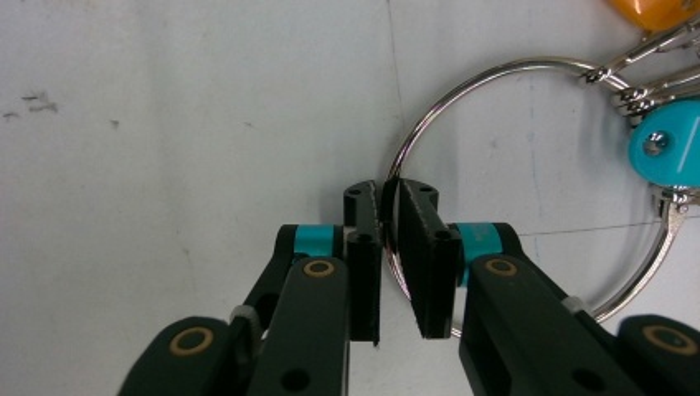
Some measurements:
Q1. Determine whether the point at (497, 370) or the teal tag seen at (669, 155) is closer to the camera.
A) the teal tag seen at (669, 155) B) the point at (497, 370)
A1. B)

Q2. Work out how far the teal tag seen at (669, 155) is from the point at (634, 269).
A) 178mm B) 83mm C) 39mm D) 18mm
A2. C)

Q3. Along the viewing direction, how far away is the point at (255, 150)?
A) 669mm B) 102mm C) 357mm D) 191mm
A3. B)

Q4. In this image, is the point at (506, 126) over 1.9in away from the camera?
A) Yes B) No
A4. A)

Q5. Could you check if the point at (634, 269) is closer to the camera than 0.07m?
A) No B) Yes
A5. A)

